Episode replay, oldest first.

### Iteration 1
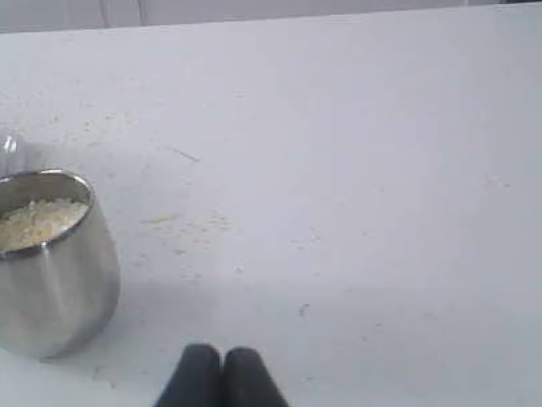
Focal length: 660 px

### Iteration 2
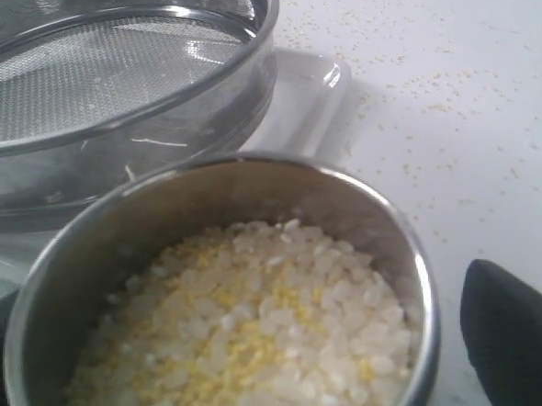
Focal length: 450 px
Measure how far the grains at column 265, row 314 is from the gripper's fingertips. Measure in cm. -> Approx. 3.2cm
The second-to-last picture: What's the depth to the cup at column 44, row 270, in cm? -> Approx. 29.7cm
